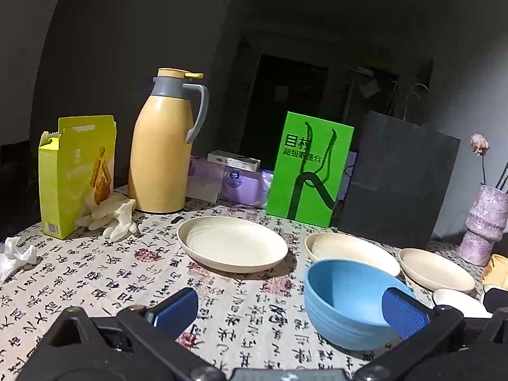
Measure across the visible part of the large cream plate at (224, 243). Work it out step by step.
Physical span ≈ 19.8 cm
Opposite edges: (177, 235), (286, 254)
Apparent span = sqrt((286 - 177)^2 + (254 - 235)^2) = 111 px
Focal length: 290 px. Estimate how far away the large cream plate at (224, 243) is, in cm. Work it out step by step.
Distance from the camera = focal length * physical span / apparent span = 290 * 19.8 / 111 = 51.7 cm
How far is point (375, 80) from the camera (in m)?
3.005
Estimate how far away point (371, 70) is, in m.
2.999
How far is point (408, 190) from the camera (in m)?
0.714
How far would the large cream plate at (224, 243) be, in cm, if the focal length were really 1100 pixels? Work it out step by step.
Distance from the camera = focal length * physical span / apparent span = 1100 * 19.8 / 111 = 196.2 cm
